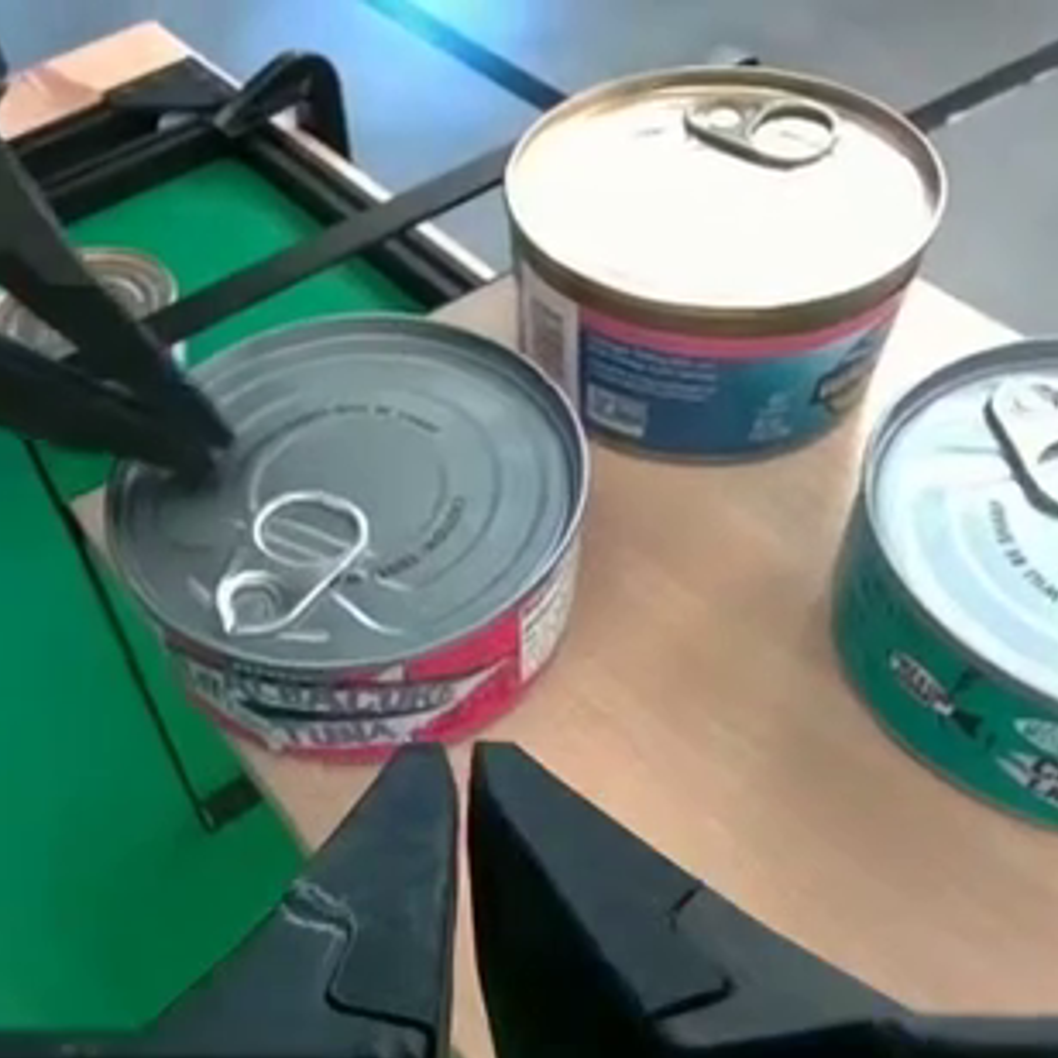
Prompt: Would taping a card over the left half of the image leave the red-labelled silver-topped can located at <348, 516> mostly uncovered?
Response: no

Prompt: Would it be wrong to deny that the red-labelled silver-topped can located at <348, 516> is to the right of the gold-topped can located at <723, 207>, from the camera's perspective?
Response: no

